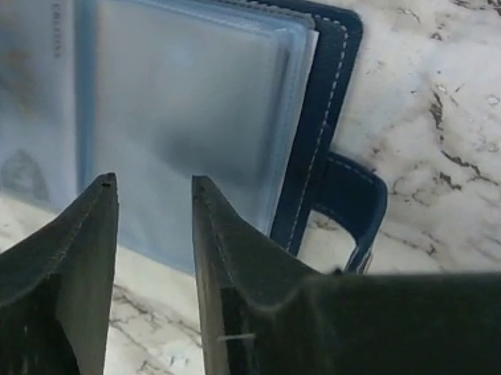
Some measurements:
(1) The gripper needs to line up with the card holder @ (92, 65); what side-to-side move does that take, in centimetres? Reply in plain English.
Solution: Compared with the fingertips, the card holder @ (92, 65) sits off to the side by 2.0 centimetres to the left.
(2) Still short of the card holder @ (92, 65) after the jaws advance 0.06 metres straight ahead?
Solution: no
